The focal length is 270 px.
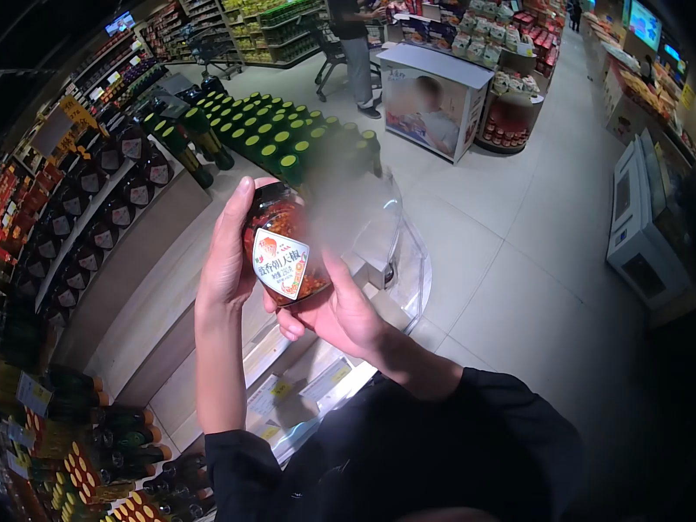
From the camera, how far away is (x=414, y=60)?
4.946 ft

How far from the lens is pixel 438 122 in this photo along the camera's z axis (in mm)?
1831

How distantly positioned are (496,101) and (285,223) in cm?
235.9

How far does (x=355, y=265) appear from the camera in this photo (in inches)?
27.51

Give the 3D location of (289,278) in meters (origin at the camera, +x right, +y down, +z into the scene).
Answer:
(-0.048, 0.015, 0.218)

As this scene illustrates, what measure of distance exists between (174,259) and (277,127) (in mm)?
472

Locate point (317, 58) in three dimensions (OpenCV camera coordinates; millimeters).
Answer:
(-420, -3149, 3283)

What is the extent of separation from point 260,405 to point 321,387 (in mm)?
194

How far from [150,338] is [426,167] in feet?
7.74

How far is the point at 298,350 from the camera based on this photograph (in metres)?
0.75

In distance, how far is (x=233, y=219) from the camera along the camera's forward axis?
0.20m

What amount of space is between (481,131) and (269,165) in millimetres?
2278

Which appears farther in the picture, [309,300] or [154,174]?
[154,174]

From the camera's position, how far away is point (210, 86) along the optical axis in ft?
3.21

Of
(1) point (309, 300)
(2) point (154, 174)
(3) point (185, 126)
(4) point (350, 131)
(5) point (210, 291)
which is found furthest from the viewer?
(4) point (350, 131)

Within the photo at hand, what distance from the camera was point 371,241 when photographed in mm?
742

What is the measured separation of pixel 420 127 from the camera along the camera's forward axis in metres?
2.03

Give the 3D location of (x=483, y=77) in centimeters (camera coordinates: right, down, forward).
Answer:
(100.5, -131.2, 142.0)

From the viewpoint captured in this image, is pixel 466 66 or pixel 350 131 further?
pixel 466 66

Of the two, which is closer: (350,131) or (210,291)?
(210,291)

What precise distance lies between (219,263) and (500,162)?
9.146 feet

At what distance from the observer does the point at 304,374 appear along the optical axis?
2.441ft

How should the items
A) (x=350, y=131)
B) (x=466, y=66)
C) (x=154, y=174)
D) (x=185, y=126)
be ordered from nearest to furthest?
(x=154, y=174), (x=185, y=126), (x=350, y=131), (x=466, y=66)
